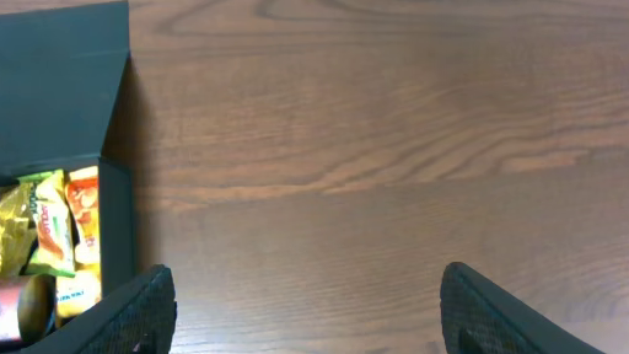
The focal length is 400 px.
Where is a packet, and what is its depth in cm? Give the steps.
Pixel: (53, 255)
Endpoints: (50, 175), (50, 274)
Apparent span = 274 - 175 = 99 px
Physical span ≈ 10.7 cm
Depth = focal length * physical span / apparent span = 400 * 10.7 / 99 = 43.2 cm
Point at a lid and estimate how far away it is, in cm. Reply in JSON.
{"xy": [26, 118], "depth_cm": 44.9}
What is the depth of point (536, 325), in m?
0.07
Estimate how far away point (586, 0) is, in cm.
56.2
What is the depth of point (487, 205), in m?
0.49
